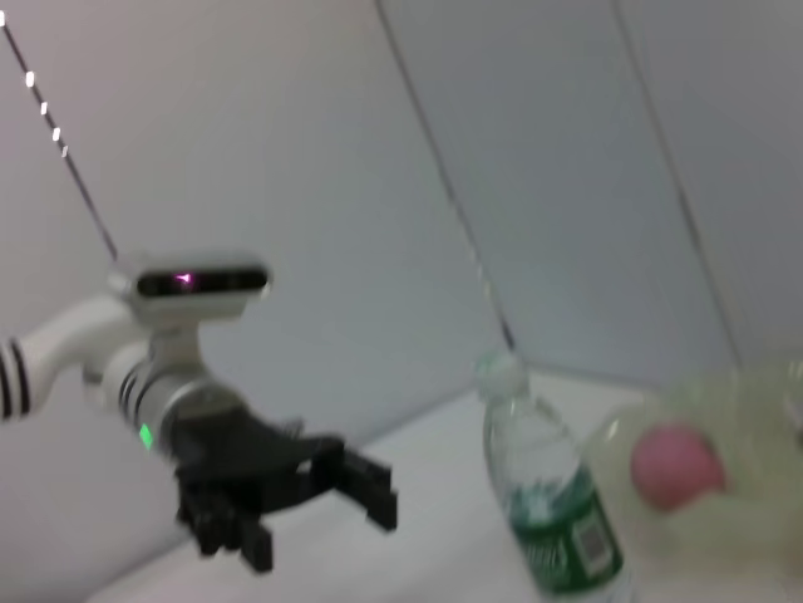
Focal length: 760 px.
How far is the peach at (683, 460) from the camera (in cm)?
51.6
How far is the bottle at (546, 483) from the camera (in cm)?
45.3
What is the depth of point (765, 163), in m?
0.535
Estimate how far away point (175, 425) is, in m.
0.476
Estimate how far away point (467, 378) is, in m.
0.988
